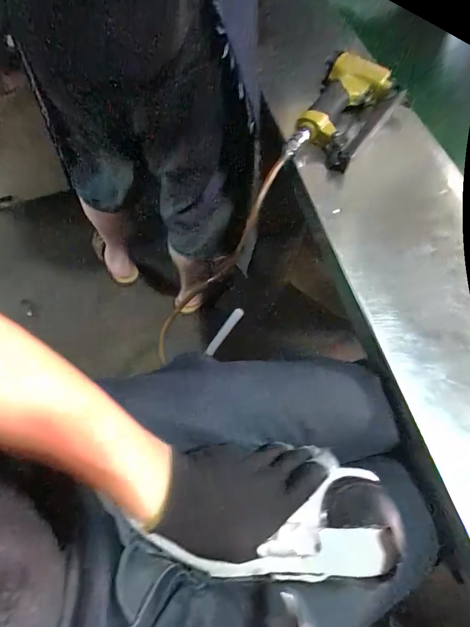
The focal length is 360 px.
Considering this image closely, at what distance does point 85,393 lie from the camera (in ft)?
0.895

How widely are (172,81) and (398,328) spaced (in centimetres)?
32.7

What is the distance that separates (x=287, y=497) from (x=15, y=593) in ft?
0.667

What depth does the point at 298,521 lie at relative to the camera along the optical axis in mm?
296

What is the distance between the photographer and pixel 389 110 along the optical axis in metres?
0.539

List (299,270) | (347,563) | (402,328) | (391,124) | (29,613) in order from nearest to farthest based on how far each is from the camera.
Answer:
(29,613)
(347,563)
(402,328)
(299,270)
(391,124)

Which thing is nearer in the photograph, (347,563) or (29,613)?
(29,613)

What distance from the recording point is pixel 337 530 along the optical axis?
0.939 ft

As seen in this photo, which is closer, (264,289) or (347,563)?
(347,563)

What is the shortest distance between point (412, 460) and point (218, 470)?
206 mm

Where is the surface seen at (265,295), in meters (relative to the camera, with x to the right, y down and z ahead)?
(0.042, -0.025, 0.493)

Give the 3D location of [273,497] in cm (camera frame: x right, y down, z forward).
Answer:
(3.3, 15.6, 30.3)

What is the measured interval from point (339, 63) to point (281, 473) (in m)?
0.588

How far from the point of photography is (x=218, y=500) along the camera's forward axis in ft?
0.992

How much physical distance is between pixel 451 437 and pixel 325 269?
231mm

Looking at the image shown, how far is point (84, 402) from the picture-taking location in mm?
269

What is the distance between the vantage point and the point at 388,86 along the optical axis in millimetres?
556

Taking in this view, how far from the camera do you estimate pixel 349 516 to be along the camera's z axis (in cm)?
28.5

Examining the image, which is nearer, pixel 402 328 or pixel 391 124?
pixel 402 328

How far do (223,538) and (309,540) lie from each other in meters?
0.070

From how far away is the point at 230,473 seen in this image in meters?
0.318

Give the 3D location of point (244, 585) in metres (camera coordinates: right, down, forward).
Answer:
(0.008, 0.242, 0.318)

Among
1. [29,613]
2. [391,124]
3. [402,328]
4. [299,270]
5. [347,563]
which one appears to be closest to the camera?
[29,613]
